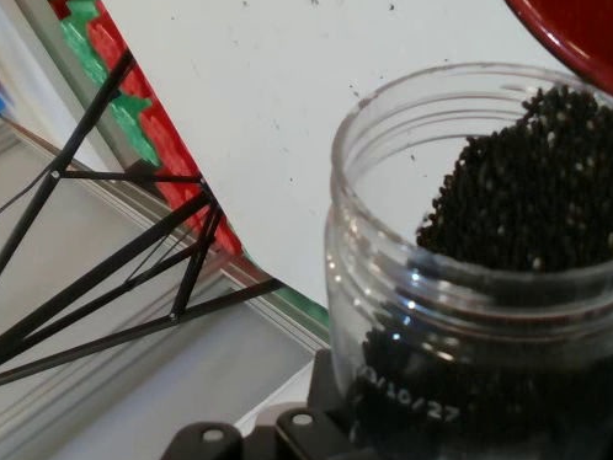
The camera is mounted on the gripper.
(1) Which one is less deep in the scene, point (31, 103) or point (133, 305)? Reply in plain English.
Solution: In the depth comparison of point (31, 103) and point (133, 305), the closer one is point (133, 305).
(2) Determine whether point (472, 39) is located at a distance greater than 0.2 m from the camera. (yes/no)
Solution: Yes.
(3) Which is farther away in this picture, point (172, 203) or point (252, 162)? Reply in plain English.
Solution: As for point (172, 203) and point (252, 162), the farther away is point (172, 203).
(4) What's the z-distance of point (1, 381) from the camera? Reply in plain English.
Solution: Seen from the camera, point (1, 381) lies at a depth of 0.892 m.
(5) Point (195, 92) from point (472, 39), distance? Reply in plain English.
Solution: The 3D distance between point (195, 92) and point (472, 39) comes to 0.415 m.
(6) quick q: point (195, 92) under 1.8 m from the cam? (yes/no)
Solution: Yes.
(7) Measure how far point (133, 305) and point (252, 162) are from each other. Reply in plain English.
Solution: Point (133, 305) and point (252, 162) are 0.663 m apart.
